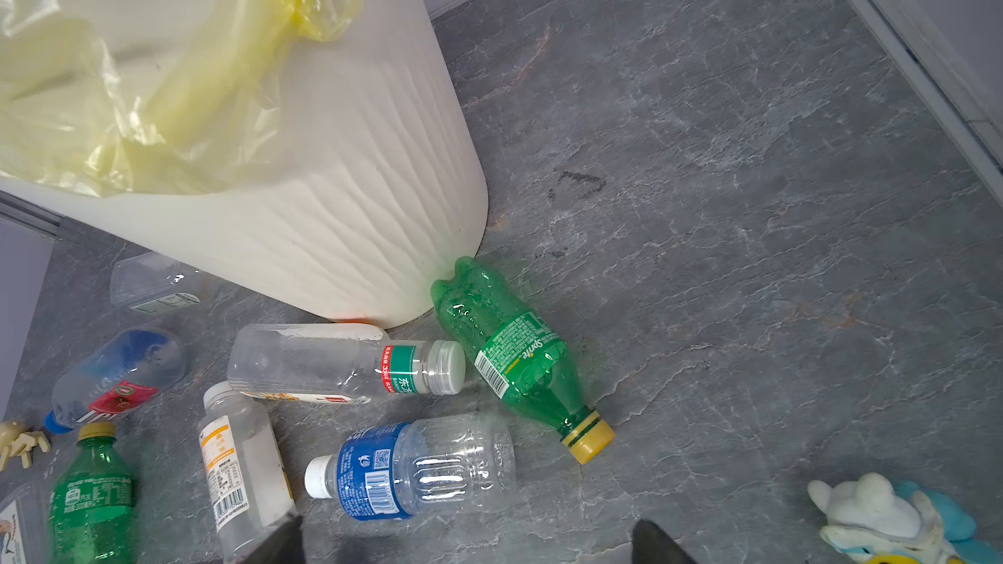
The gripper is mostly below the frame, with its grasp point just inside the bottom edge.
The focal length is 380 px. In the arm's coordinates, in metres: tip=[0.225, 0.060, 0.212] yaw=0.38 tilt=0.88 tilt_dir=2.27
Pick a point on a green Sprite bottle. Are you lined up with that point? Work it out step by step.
Green Sprite bottle: at (517, 352)
Spot straight below the gripper: (564, 497)
Error right in the image ≈ -0.016 m
Error up in the image ≈ 0.087 m
Image right, in the arm's axes = (cos(yaw), sin(yaw)) = (cos(0.38), sin(0.38)) = (0.929, 0.371)
Image up, in the arm's axes = (-sin(yaw), cos(yaw)) = (-0.371, 0.929)
Move = error right × image right + error up × image up = -0.016 × (0.929, 0.371) + 0.087 × (-0.371, 0.929) = (-0.047, 0.075) m
New position = tip + move = (0.225, 0.060) + (-0.047, 0.075) = (0.178, 0.135) m
Distance to move = √((-0.047)² + 0.075²) = 0.089 m
Lined up (within 0.02 m)? 0.089 ≥ 0.02, so no
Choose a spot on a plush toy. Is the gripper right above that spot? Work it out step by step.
Plush toy: at (905, 540)
Spot straight below the gripper: (564, 497)
Error right in the image ≈ 0.160 m
Error up in the image ≈ -0.014 m
Image right, in the arm's axes = (cos(yaw), sin(yaw)) = (cos(0.38), sin(0.38)) = (0.929, 0.371)
Image up, in the arm's axes = (-sin(yaw), cos(yaw)) = (-0.371, 0.929)
Move = error right × image right + error up × image up = 0.160 × (0.929, 0.371) + (-0.014) × (-0.371, 0.929) = (0.154, 0.046) m
New position = tip + move = (0.225, 0.060) + (0.154, 0.046) = (0.379, 0.106) m
Distance to move = √(0.154² + 0.046²) = 0.161 m
Lined up (within 0.02 m)? 0.161 ≥ 0.02, so no
